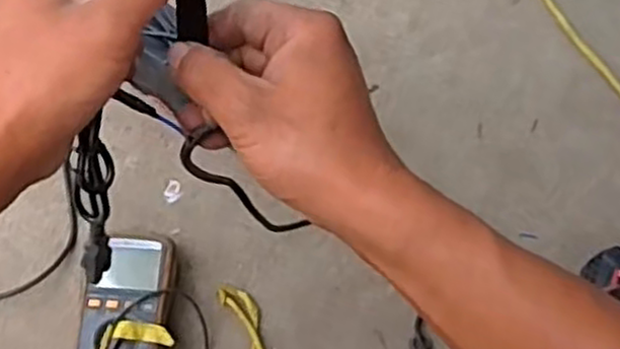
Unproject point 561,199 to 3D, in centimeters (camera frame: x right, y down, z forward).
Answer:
(26.8, 2.6, 81.7)

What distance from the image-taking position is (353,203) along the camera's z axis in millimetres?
335

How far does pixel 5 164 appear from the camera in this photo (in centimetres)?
29.7

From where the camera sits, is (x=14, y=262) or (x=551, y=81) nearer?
(x=14, y=262)

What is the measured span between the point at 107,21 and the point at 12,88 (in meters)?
0.046

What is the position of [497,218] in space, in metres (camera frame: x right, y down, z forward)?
(0.199, 0.046, 0.811)

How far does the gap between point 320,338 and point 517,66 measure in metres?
0.373

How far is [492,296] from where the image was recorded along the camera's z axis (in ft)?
1.064

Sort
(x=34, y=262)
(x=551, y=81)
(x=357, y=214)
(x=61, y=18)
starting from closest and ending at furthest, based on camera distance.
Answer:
(x=61, y=18)
(x=357, y=214)
(x=34, y=262)
(x=551, y=81)

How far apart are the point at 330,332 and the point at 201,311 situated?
13.2 cm

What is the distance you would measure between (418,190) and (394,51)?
54.7cm

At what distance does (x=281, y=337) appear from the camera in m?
0.751

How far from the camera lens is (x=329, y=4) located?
0.882 m

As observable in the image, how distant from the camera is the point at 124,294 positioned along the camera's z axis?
71.4 cm

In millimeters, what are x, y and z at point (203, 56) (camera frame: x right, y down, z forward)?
(-51, -56, 355)

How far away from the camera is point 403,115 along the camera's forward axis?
33.02 inches

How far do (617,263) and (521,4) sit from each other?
32.5 centimetres

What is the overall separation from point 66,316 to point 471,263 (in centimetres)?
52.6

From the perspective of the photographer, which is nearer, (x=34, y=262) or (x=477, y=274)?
(x=477, y=274)

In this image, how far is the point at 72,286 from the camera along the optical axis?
2.448 ft

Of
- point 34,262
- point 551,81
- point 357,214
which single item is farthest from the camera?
point 551,81

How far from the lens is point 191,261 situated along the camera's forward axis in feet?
2.524

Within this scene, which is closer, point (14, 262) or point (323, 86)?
point (323, 86)
